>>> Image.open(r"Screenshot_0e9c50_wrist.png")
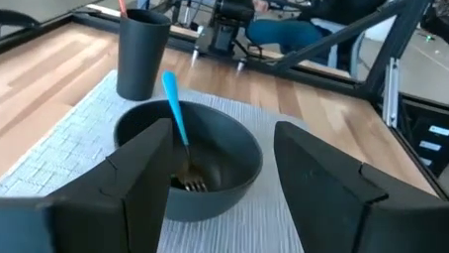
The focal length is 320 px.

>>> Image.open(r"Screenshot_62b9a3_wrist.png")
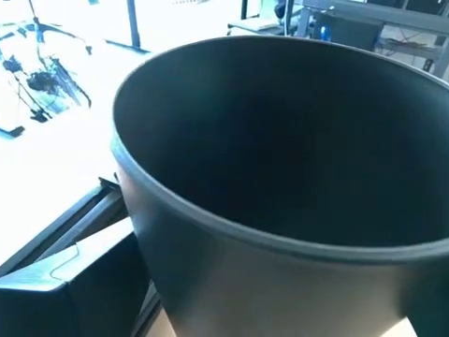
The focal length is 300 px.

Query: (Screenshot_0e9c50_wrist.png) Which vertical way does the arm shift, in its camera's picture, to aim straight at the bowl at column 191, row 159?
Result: Down.
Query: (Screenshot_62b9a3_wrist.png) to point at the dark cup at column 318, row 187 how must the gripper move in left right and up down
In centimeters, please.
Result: Right 2.0 cm and up 0.6 cm.
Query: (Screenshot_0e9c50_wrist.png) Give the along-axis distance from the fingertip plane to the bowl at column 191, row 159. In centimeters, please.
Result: 23.1 cm.
